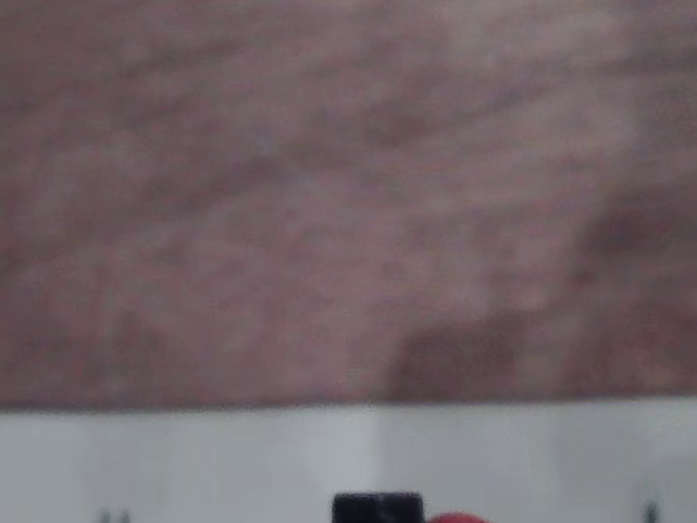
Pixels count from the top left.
From the lens, the point at (84,49) is about 22 centimetres away.
The distance between the lens and the point at (407,432) is 18 centimetres.
The point at (644,247) is at a depth of 18 centimetres.
The distance from the camera to the point at (127,266) is 20 centimetres.
The camera depth at the point at (614,227) is 18 centimetres.
The camera is separated from the point at (334,480) by 18 centimetres.
The estimated depth of the point at (302,326) from the camera is 19 centimetres.
Measured in 3D, the distance from the point at (407,432) to the point at (127,266) is 5 centimetres.
